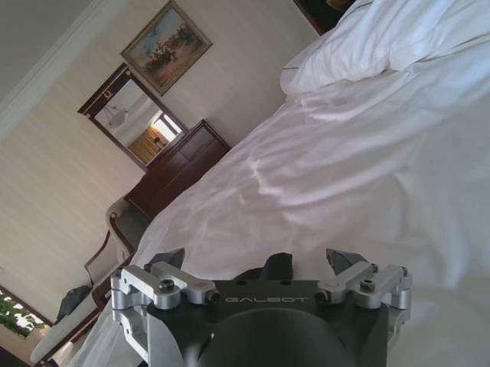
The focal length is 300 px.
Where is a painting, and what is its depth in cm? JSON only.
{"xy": [171, 43], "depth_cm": 320.5}
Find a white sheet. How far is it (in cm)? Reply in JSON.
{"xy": [371, 167], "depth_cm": 38.0}
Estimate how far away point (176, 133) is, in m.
3.400
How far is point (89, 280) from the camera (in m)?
3.702
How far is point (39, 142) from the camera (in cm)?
334.7
